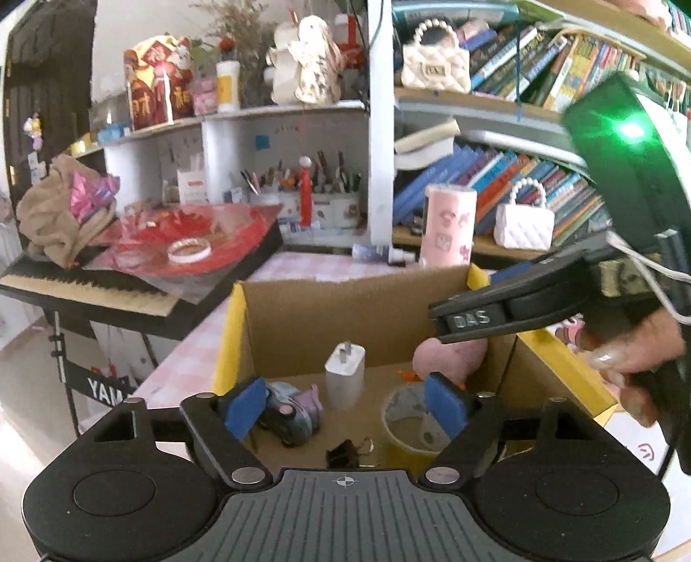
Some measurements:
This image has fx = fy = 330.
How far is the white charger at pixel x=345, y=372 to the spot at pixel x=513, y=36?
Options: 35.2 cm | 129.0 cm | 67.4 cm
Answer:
67.4 cm
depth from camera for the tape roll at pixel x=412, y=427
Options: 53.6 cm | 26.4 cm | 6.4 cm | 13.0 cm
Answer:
26.4 cm
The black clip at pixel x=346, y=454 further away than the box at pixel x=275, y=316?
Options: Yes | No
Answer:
No
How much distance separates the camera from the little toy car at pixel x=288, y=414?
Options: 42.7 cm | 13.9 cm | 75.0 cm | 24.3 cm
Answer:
24.3 cm
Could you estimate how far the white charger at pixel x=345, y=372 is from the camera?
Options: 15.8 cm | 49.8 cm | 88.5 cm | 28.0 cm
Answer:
28.0 cm
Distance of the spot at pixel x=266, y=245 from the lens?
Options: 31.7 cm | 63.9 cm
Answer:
63.9 cm
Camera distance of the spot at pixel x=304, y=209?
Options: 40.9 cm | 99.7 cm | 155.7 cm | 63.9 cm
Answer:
63.9 cm
